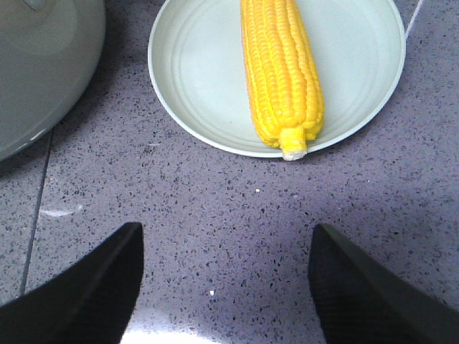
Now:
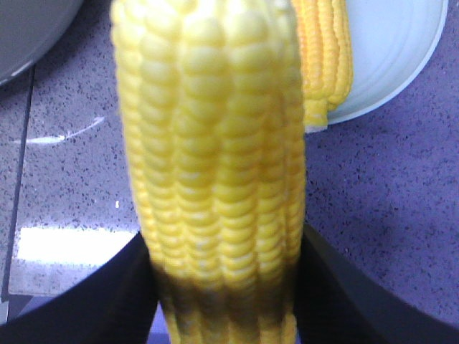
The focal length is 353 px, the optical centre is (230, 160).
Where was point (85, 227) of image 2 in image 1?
hidden
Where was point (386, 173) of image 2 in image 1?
[379, 197]
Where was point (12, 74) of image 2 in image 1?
[31, 138]
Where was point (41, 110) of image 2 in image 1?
[56, 170]
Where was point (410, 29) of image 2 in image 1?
[377, 66]
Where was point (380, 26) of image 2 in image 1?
[350, 68]
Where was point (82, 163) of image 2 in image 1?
[89, 212]
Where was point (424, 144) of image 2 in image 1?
[412, 165]
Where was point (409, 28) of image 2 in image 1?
[376, 65]
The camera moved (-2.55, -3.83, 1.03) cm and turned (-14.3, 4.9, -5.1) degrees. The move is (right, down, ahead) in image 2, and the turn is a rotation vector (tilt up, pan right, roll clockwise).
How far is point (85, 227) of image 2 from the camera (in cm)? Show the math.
Match in image 1: hidden, so can't triangulate
Estimated depth: about 24.1 cm
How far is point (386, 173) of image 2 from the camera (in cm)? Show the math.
Match in image 1: (379, 197)
Lens distortion: small
Corrected for the turn = (379, 197) rotated by (14.3, -4.9, 5.1) degrees = (345, 120)
Disparity in y = 120 - 173 = -53 px
Pixels from centre = 120 - 160 = -40 px
Depth = (focal length * move down - pixels from centre * move ahead) / disparity = (353 * (-3.83) - (-40) * 1.03) / (-53) = (-1351.99 - (-41.2)) / (-53) = -1310.79 / (-53) = 24.7 cm
